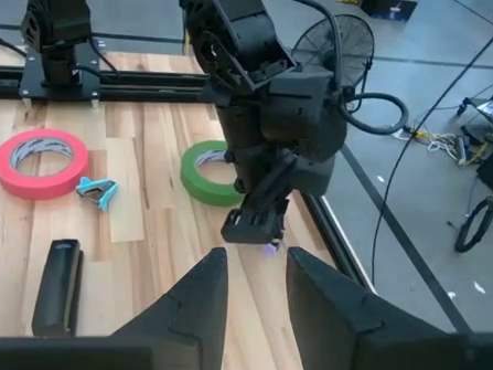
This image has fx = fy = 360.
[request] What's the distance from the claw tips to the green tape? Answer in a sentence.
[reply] Distance from the claw tips to the green tape is estimated at 40.6 cm.
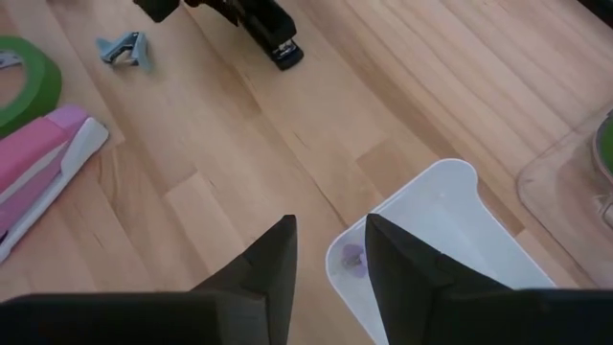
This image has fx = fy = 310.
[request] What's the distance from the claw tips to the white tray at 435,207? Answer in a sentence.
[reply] Distance from the claw tips to the white tray at 435,207 is estimated at 22.8 cm.
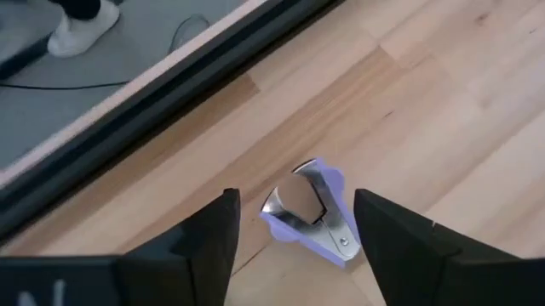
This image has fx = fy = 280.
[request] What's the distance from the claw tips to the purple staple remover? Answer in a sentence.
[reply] Distance from the claw tips to the purple staple remover is estimated at 4.6 cm.
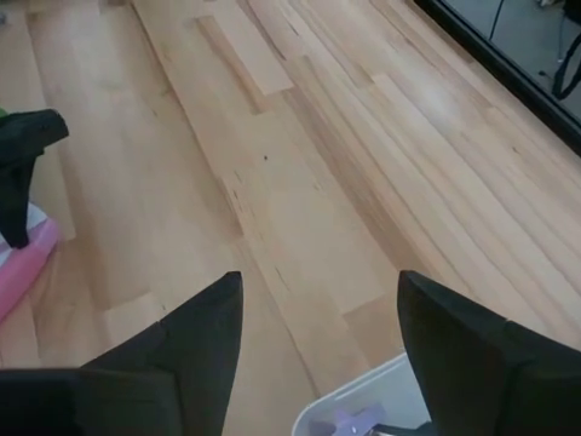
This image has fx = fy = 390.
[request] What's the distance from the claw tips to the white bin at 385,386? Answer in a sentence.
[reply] Distance from the claw tips to the white bin is estimated at 17.9 cm.
